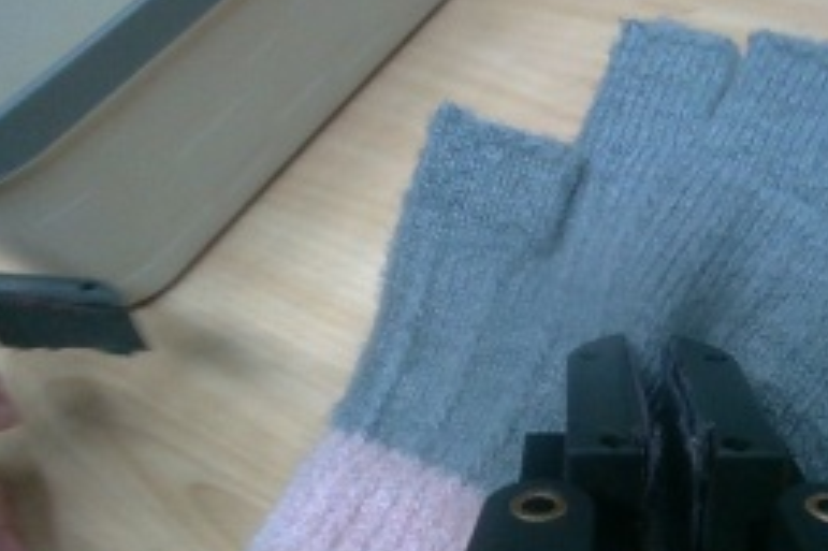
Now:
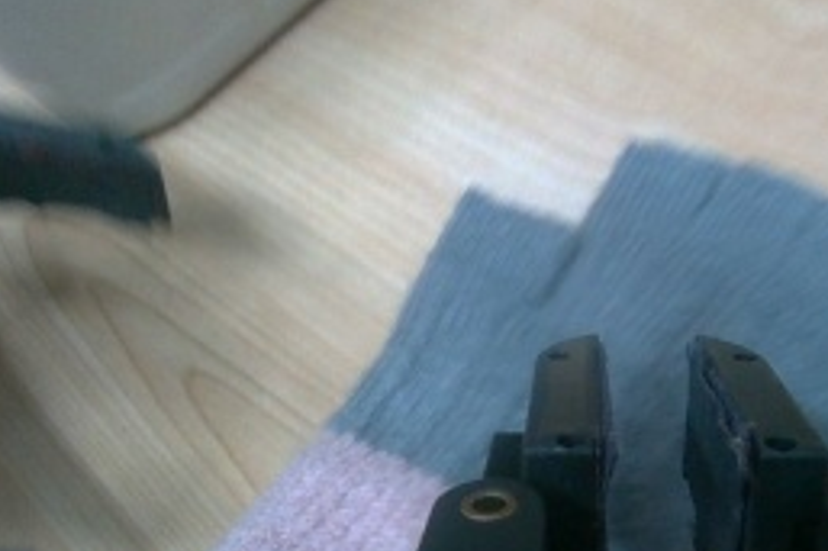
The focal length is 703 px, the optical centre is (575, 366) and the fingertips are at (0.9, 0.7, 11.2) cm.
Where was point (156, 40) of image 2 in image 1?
[148, 234]
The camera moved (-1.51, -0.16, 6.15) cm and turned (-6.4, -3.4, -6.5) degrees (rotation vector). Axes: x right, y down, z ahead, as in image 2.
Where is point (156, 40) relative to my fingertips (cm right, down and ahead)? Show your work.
Same point in image 1: (148, 234)
Lens distortion: small
Without the rotation = (148, 234) rotated by (6.4, 3.4, 6.5) degrees = (213, 111)
Parallax in y = 111 - 40 = 71 px
Pixels from centre = 111 - 366 = -255 px
Depth = (focal length * move down - pixels from centre * move ahead) / parallax = (703 * (-0.16) - (-255) * 6.15) / 71 = (-112.48 - (-1568.25)) / 71 = 1455.77 / 71 = 20.5 cm
Right of the camera ~ -12.3 cm
Down from the camera ~ -9.7 cm
From the fingertips = (right, down, depth) - fingertips = (-12.3, -9.7, 20.5) - (0.9, 0.7, 11.2) = (-13.2, -10.4, 9.3) cm
Is that point where the fingertips would close? no
